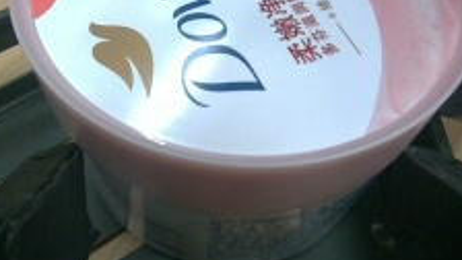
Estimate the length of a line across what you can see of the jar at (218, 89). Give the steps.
Real size ≈ 7.2 cm
Endpoints: (42, 89), (454, 89)
Size in pixels = 454 − 42 = 412 px
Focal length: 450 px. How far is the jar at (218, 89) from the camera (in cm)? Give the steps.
Depth = focal length × real size / size in pixels = 450 × 7.2 / 412 = 7.9 cm
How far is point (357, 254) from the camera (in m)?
0.138
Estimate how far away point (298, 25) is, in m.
0.080
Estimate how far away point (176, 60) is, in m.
0.071
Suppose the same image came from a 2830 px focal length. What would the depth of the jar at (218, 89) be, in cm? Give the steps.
Depth = focal length × real size / size in pixels = 2830 × 7.2 / 412 = 49.5 cm
